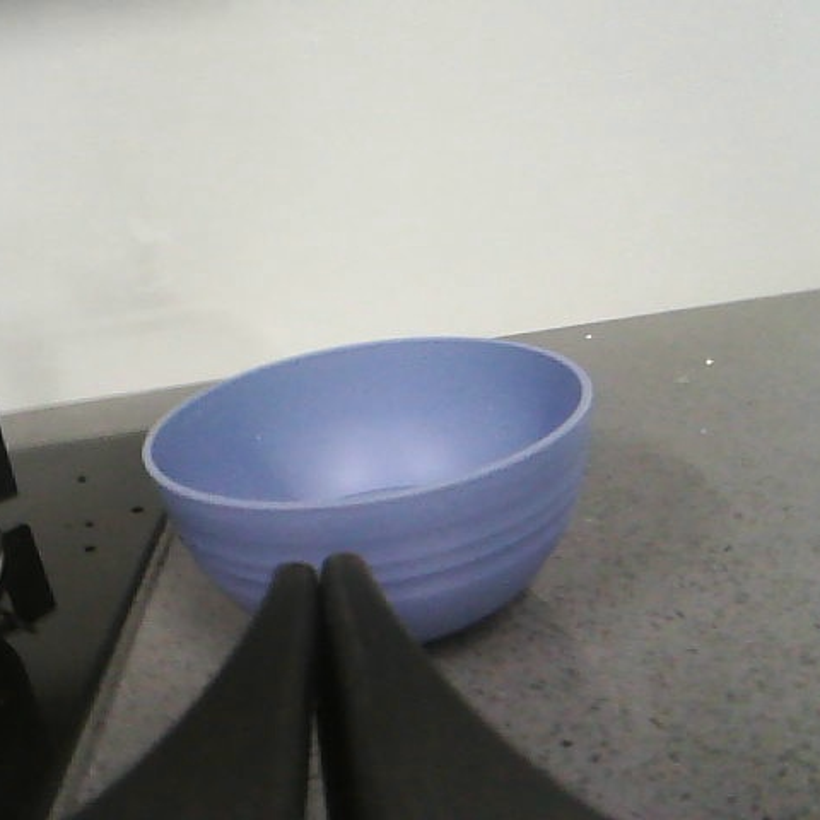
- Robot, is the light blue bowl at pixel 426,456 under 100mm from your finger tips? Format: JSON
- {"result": false}
